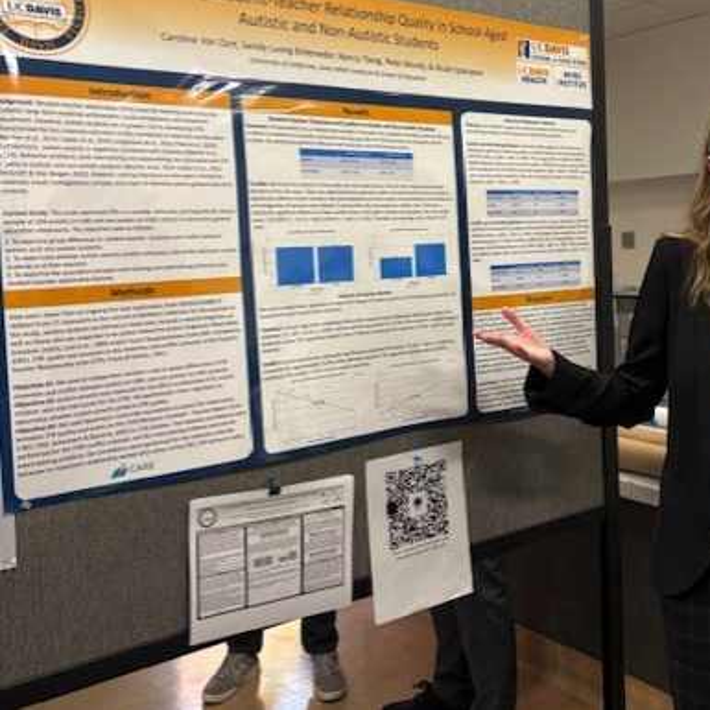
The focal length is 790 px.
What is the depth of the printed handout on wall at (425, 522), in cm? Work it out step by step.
Edge pixels: (409, 450), (422, 611)
True span ≈ 23.1 cm
Span in pixels = √((422 − 409)² + (611 − 450)²) = 162 px
Depth = focal length × true span ÷ span in pixels = 790 × 23.1 ÷ 162 = 112.6 cm
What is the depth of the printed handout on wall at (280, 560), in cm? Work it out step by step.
Edge pixels: (352, 476), (191, 645)
True span ≈ 29.5 cm
Span in pixels = √((352 − 191)² + (645 − 476)²) = 233 px
Depth = focal length × true span ÷ span in pixels = 790 × 29.5 ÷ 233 = 100.0 cm
